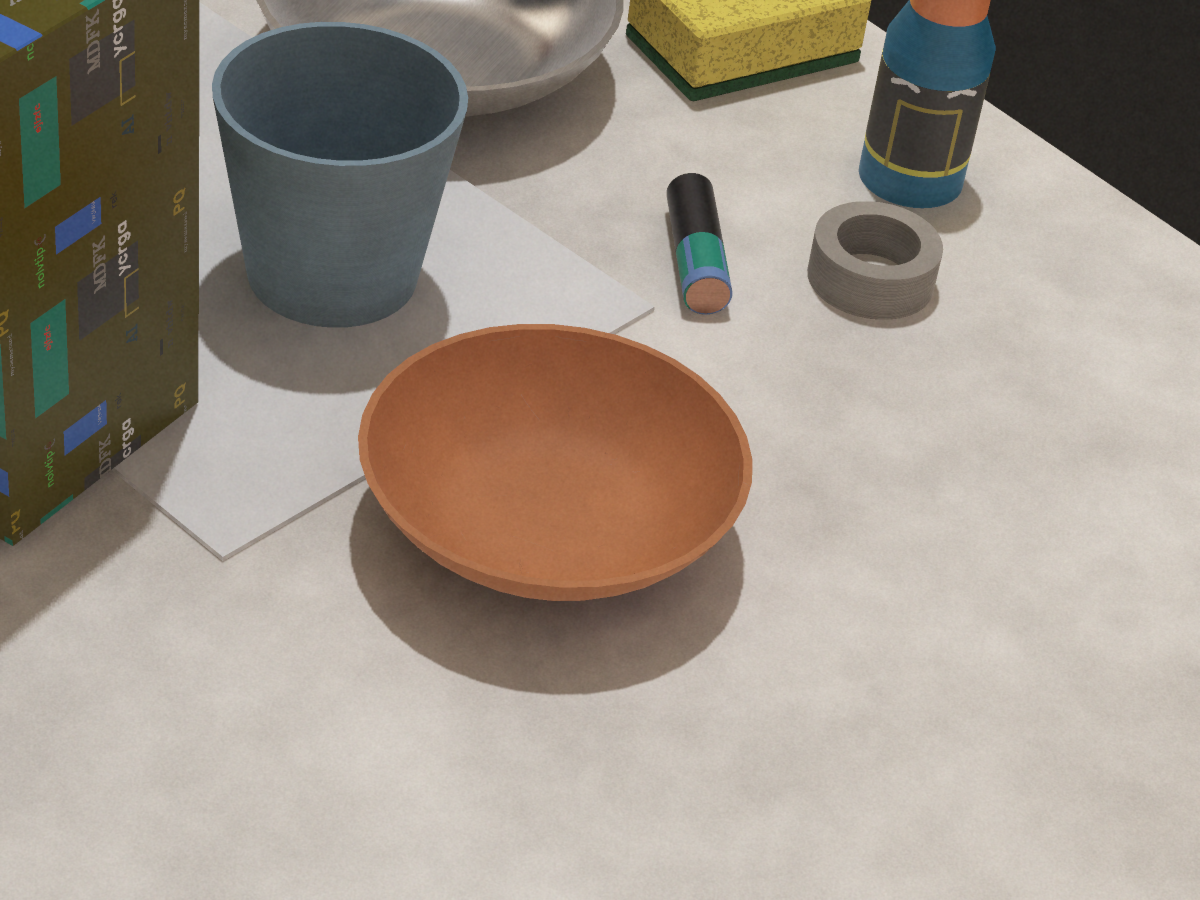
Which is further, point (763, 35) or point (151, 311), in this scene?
point (763, 35)

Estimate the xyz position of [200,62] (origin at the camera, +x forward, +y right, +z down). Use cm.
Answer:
(105.7, -16.1, -15.7)

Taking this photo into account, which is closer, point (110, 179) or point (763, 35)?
point (110, 179)

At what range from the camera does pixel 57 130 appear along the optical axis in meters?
0.761

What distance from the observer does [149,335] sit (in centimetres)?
85.4

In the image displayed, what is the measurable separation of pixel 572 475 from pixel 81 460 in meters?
0.163

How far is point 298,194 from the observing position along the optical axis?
889 millimetres

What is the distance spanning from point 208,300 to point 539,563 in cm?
17.7

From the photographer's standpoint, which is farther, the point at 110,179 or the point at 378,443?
the point at 378,443

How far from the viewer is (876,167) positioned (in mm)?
1034

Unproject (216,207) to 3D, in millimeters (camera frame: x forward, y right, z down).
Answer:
(986, -144, -91)

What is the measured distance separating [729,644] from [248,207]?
0.756 feet

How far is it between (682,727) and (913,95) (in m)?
0.307

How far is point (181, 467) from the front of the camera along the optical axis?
876mm

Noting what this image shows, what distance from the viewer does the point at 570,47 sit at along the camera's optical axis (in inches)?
42.08

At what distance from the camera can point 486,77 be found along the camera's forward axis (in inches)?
41.85

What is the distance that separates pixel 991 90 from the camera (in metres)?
2.507
